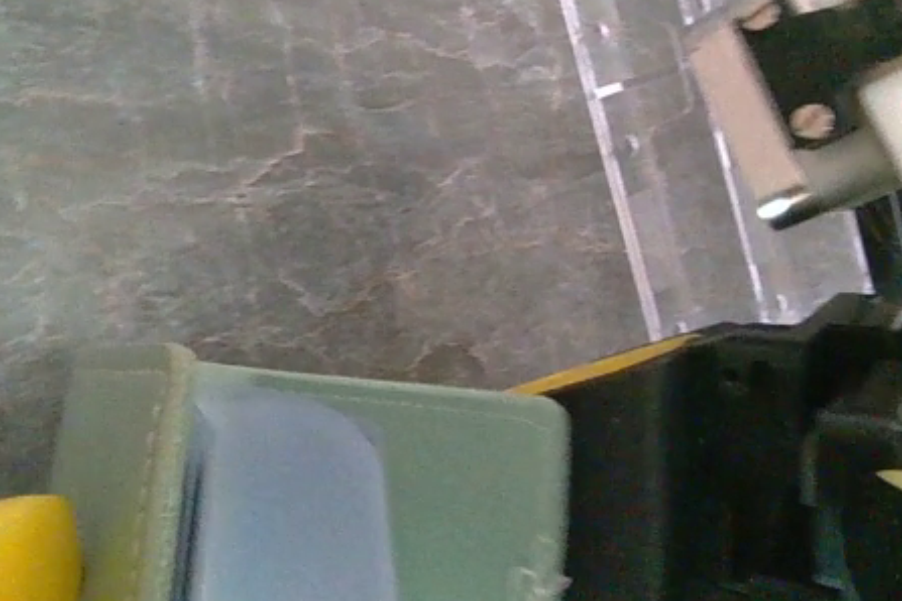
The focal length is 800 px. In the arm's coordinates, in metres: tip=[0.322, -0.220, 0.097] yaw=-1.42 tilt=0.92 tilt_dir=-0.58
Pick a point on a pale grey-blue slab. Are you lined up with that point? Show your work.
Pale grey-blue slab: pixel (273, 541)
Where the gripper would land, going straight down: (326, 486)
Error right in the picture ≈ -0.008 m
Error up in the picture ≈ -0.007 m
Picture right, in the arm's axes = (cos(yaw), sin(yaw)) = (cos(-1.42), sin(-1.42)) = (0.150, -0.989)
Picture up, in the arm's axes = (-sin(yaw), cos(yaw)) = (0.989, 0.150)
Move = error right × picture right + error up × picture up = -0.008 × (0.150, -0.989) + (-0.007) × (0.989, 0.150) = (-0.008, 0.007) m
Goal = tip + move = (0.322, -0.220) + (-0.008, 0.007) = (0.314, -0.213) m
Distance to move = √((-0.008)² + 0.007²) = 0.011 m
Lined up (within 0.02 m)? 0.011 < 0.02, so yes
